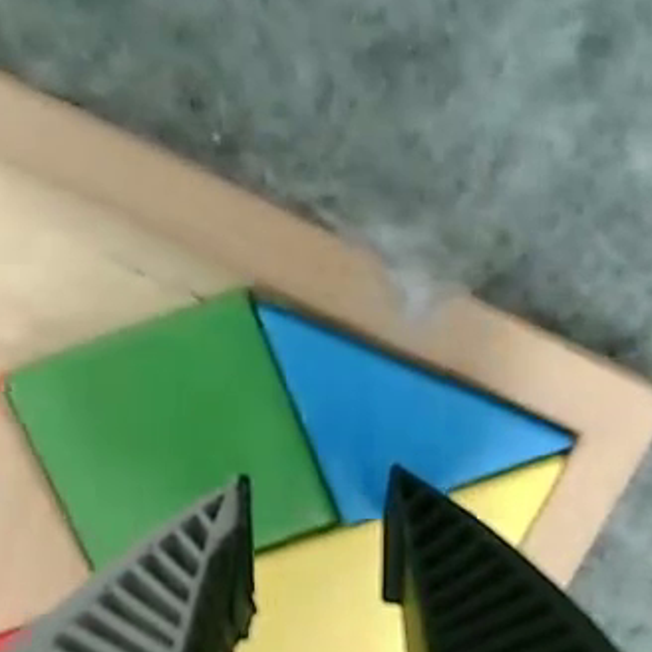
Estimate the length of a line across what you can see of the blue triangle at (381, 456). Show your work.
Real size: about 2.4 cm
Edges: (354, 522), (418, 368)
Size in the image = sqrt((418 - 354)^2 + (522 - 368)^2) = 167 px
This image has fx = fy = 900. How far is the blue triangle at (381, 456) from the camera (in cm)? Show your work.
Depth = focal length * real size / size in the image = 900 * 2.4 / 167 = 12.9 cm
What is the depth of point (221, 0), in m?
0.119
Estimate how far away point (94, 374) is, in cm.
12.3
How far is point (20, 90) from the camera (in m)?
0.116
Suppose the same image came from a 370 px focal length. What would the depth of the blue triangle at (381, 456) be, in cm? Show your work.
Depth = focal length * real size / size in the image = 370 * 2.4 / 167 = 5.3 cm
